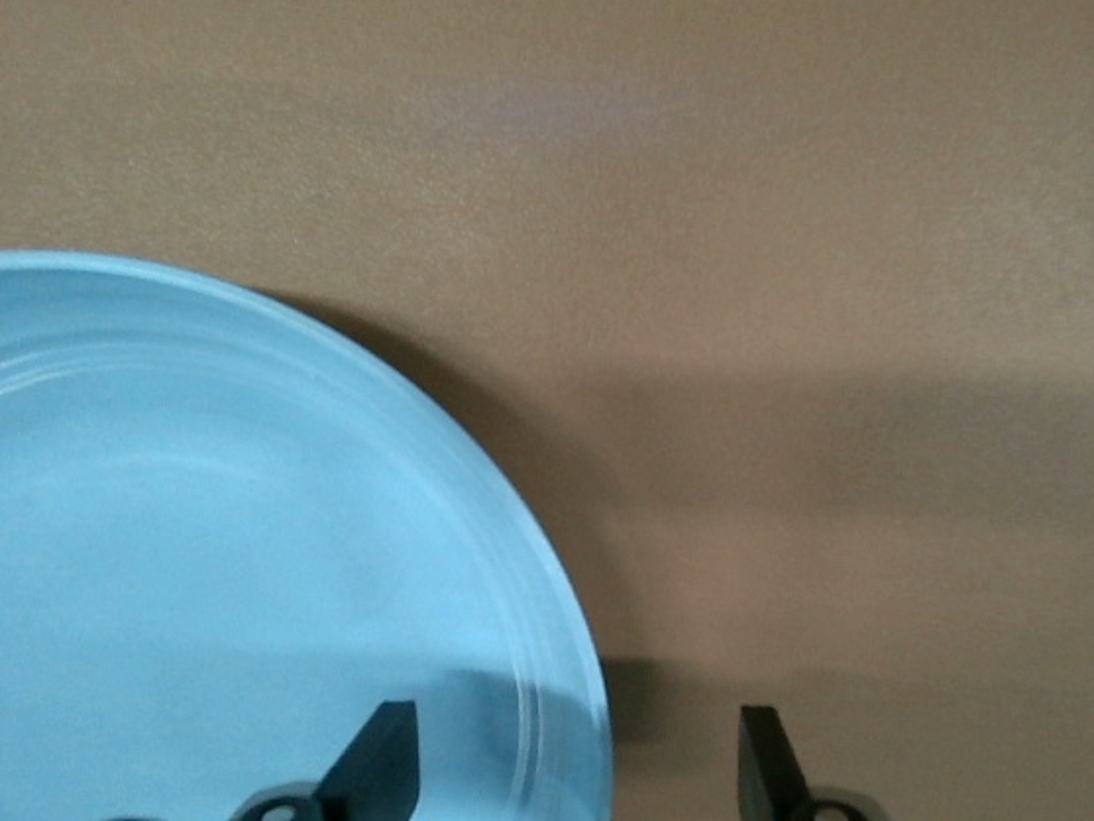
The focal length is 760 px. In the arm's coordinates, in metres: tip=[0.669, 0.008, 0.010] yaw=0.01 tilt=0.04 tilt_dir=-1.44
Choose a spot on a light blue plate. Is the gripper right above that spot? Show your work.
Light blue plate: pixel (258, 580)
Where the gripper would land: (583, 739)
Gap right in the image: about -0.071 m
Gap up in the image: about 0.034 m
Image right, in the arm's axes = (cos(yaw), sin(yaw)) = (cos(0.01), sin(0.01)) = (1.000, 0.010)
Image up, in the arm's axes = (-sin(yaw), cos(yaw)) = (-0.010, 1.000)
Move = gap right * image right + gap up * image up = -0.071 * (1.000, 0.010) + 0.034 * (-0.010, 1.000) = (-0.071, 0.033) m
Target = tip + move = (0.669, 0.008) + (-0.071, 0.033) = (0.598, 0.041) m
Length of the move = sqrt((-0.071)^2 + 0.033^2) = 0.078 m
Lined up (within 0.02 m)? 0.078 >= 0.02, so no
